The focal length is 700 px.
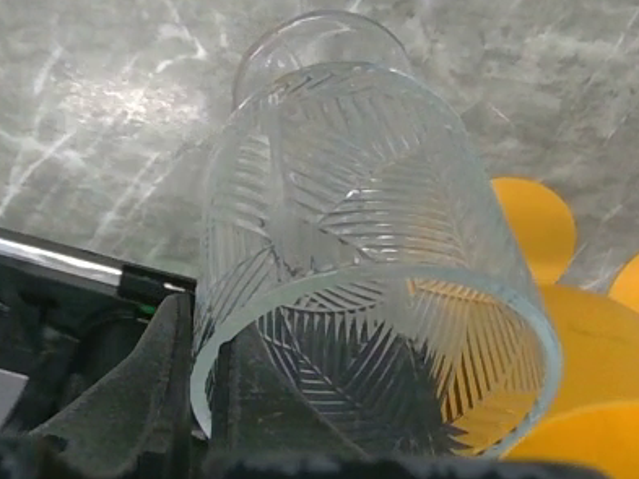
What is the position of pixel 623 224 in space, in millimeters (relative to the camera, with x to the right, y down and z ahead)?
(148, -7, 361)

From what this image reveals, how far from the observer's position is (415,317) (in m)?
0.152

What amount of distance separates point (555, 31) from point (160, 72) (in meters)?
0.177

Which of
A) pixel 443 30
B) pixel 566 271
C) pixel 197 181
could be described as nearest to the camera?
pixel 443 30

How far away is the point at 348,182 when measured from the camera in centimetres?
13.4

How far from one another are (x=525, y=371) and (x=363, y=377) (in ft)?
0.106

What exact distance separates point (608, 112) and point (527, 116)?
3.6 centimetres

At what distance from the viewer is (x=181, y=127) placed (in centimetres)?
33.3

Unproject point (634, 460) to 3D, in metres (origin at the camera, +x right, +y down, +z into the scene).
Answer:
(0.112, 0.079, 0.264)

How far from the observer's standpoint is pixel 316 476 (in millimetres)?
34

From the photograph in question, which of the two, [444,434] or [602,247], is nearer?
[444,434]

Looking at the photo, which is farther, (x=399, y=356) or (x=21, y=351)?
(x=21, y=351)

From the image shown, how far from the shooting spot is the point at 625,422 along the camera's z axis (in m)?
0.270

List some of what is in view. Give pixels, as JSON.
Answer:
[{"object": "etched wine glass", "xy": [353, 247]}]

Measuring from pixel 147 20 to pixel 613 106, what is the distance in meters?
0.215

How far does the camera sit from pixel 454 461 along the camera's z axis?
0.035m

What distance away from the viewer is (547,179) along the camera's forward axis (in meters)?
0.349

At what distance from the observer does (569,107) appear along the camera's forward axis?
333 mm
